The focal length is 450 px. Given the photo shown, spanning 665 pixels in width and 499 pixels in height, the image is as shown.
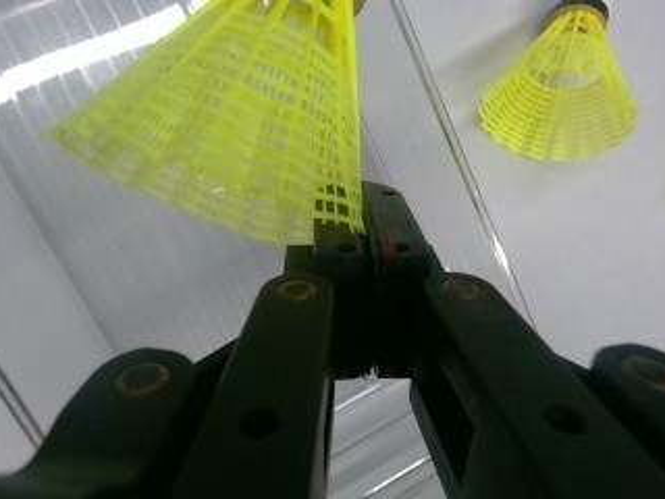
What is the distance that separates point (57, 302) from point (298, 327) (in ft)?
0.556

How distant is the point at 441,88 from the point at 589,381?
18.6 centimetres

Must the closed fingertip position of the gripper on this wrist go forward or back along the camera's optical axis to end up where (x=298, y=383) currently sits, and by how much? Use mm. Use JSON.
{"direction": "back", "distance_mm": 48}

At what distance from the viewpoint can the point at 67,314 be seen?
19.7 centimetres

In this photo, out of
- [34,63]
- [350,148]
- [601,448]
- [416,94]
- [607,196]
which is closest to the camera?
[601,448]

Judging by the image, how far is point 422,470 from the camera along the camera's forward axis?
0.243 meters

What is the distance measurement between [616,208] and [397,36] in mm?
154

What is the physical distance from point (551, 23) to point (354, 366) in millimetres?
209

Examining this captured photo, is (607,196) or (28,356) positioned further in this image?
(607,196)

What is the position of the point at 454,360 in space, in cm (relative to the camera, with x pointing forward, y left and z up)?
(6.9, -1.9, -1.7)

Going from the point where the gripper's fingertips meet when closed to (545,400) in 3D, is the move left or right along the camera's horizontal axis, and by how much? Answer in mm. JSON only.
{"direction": "right", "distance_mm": 22}

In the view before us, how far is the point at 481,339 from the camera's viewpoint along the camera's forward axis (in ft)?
0.223

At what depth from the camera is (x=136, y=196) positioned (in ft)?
0.648

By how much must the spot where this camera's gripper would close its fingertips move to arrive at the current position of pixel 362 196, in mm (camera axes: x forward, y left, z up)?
(14, -4, 10)

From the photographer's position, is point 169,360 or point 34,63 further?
point 34,63

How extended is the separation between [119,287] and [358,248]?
14.7cm

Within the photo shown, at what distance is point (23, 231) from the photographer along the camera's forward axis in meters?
0.189

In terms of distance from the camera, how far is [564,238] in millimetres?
247

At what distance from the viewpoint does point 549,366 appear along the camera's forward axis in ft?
0.203

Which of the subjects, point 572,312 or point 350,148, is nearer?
point 350,148

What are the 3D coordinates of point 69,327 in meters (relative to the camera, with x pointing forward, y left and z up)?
(0.197, 0.116, -0.034)

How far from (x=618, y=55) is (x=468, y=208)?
119 millimetres

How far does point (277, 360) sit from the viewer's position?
0.064m

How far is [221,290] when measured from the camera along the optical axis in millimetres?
210

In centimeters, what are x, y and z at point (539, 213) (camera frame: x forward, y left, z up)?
(24.2, -11.1, 2.0)

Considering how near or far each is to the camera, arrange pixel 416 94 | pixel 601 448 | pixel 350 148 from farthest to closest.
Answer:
pixel 416 94
pixel 350 148
pixel 601 448

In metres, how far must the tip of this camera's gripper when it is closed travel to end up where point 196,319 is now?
0.127
